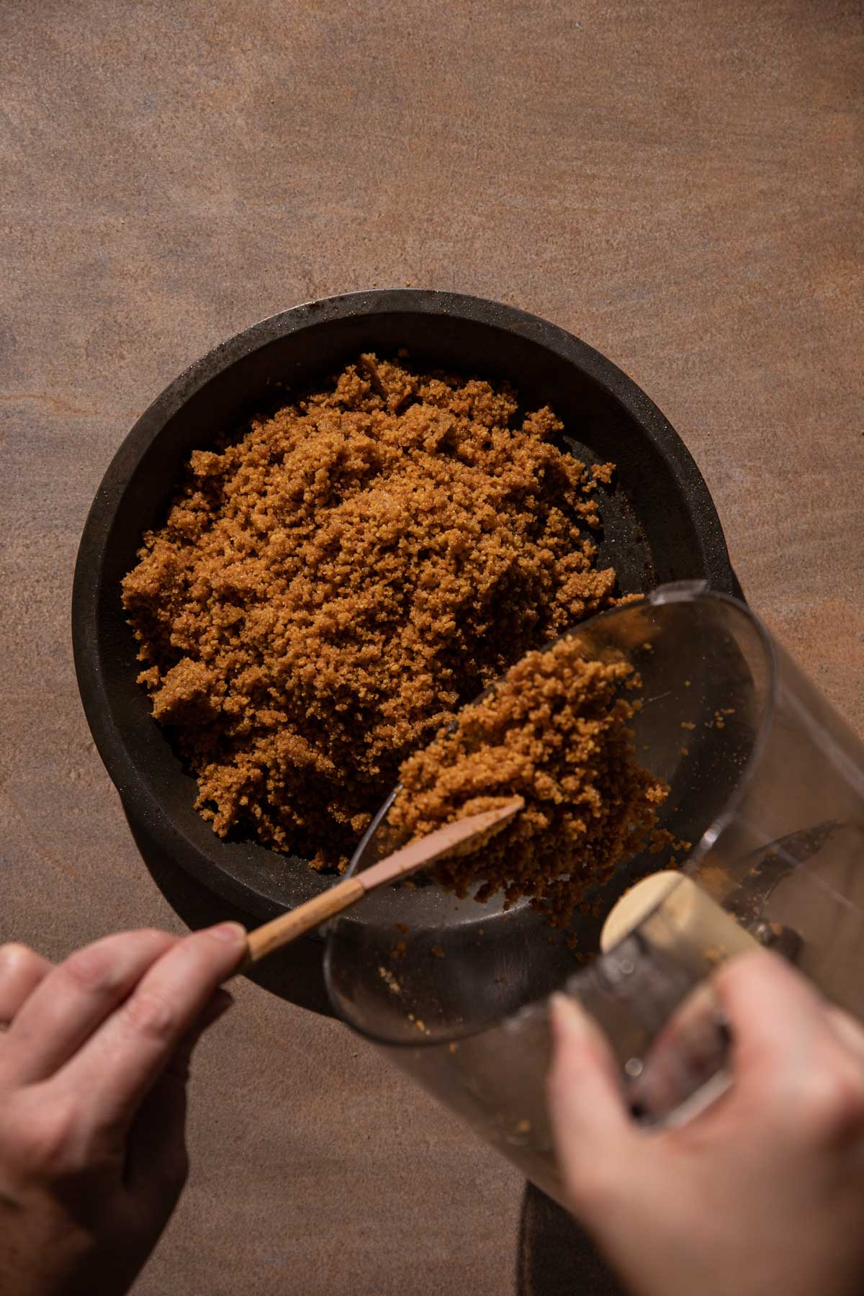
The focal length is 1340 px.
The black ceramic bowl width in m? 0.230
What's the depth of the black ceramic bowl in this frame in m? 0.506
